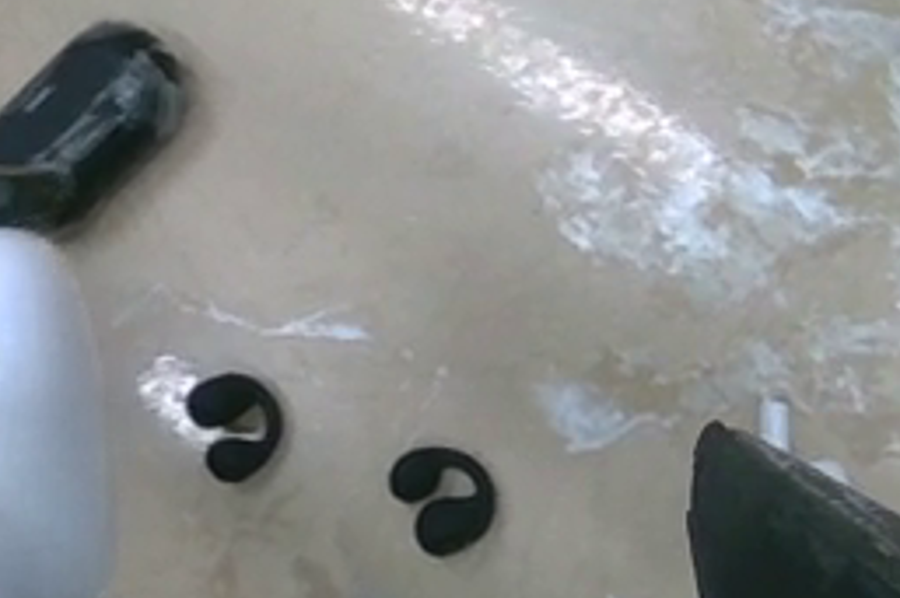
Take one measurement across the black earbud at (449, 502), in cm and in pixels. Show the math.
True size: about 2.5 cm
Edge pixels: (421, 449), (471, 542)
Apparent size = sqrt((471 - 421)^2 + (542 - 449)^2) = 106 px
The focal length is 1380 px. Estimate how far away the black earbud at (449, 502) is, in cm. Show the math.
Distance = focal length * true size / apparent size = 1380 * 2.5 / 106 = 32.5 cm
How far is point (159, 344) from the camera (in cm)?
37.2
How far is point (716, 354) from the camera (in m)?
0.31
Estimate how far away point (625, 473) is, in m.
0.32
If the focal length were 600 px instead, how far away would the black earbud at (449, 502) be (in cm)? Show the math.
Distance = focal length * true size / apparent size = 600 * 2.5 / 106 = 14.2 cm
